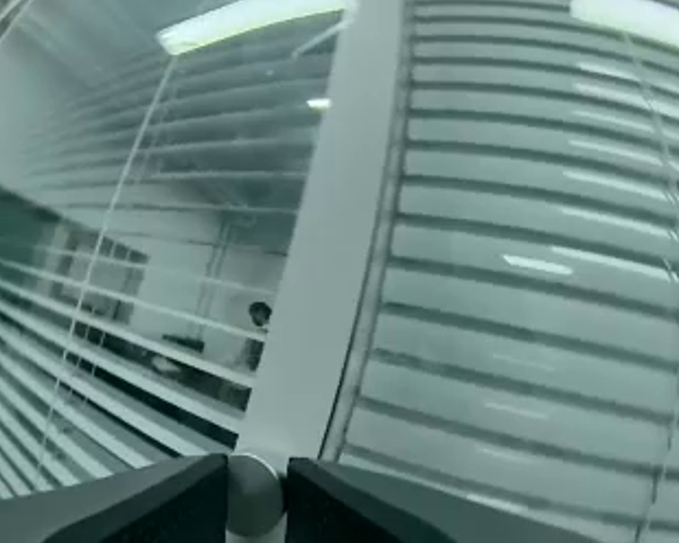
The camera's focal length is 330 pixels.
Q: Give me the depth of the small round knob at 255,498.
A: Roughly 99 mm.
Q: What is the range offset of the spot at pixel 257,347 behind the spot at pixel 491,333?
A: Depth difference is 28 mm.
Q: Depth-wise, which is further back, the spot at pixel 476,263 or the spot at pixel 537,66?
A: The spot at pixel 537,66 sits farther back.
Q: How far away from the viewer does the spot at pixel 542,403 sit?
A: Estimated at 123 mm.
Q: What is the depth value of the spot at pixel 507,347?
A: Looks like 134 mm.
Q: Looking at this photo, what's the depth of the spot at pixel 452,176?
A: About 165 mm from the camera.
